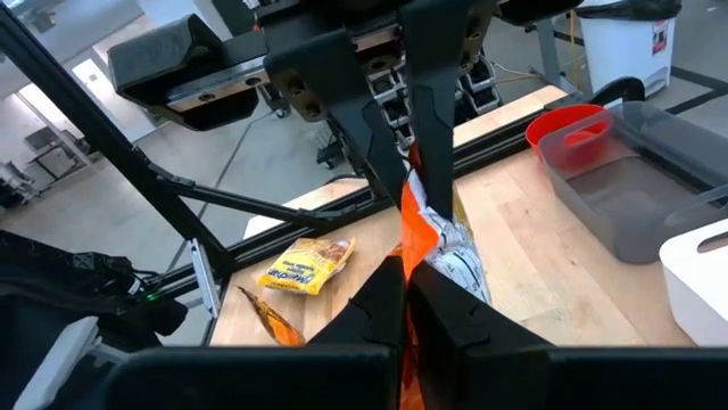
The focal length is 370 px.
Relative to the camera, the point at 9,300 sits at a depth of 0.945 meters.
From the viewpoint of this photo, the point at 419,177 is 0.133 meters away.
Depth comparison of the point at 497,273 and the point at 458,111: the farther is the point at 458,111.
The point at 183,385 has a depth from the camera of 0.036 meters.
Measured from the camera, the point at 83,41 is 4.418 meters away.
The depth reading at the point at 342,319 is 0.067 meters.
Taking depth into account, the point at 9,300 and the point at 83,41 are 4.835 meters apart.
